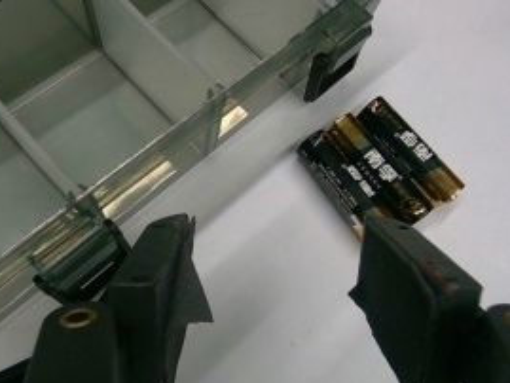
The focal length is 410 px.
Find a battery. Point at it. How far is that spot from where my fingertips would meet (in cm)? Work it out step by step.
Where the fingertips would meet: at (272, 255), depth ≈ 11.4 cm
Battery: at (383, 122), depth ≈ 15.9 cm
Forward = object depth - fingertip depth = 15.9 - 11.4 = 4.5 cm
Right of the fingertips ≈ 4.7 cm
Down from the fingertips ≈ -4.8 cm
Straight-line distance = √(forward² + right² + down²) = √(4.5² + 4.7² + (-4.8)²) = 8.1 cm
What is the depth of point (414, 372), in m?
0.08
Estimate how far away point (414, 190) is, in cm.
15.3
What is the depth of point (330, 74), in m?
0.16
